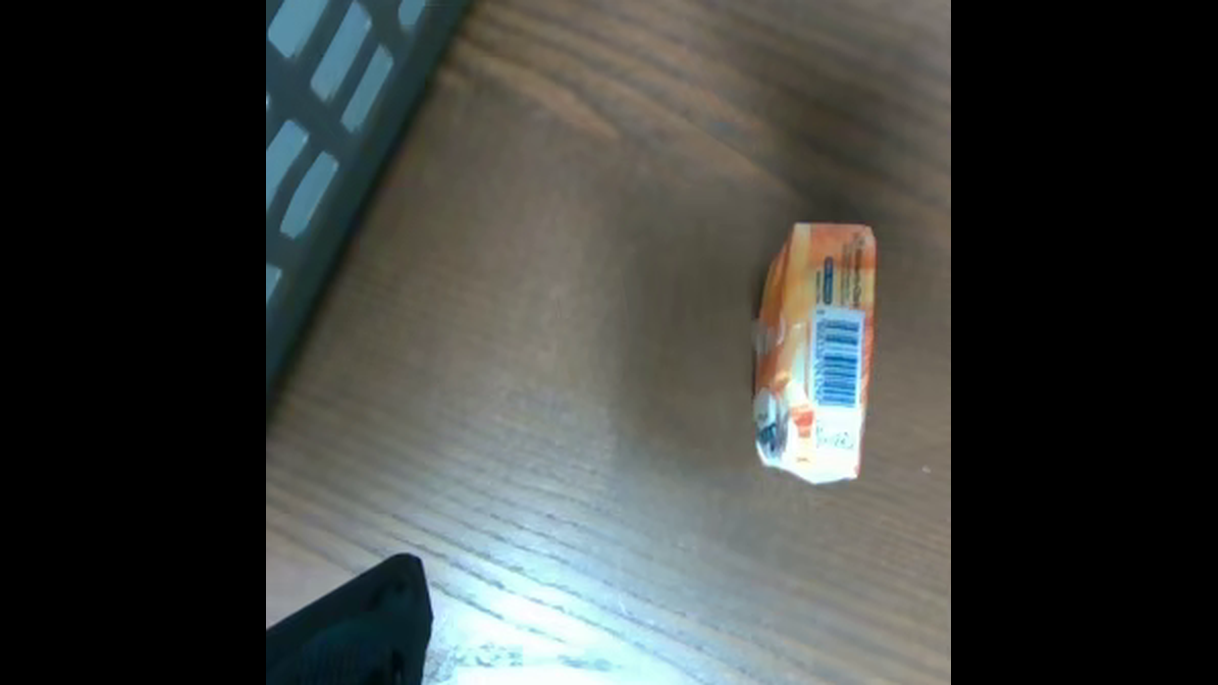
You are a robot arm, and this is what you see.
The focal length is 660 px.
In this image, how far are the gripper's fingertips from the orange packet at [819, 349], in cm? 11.1
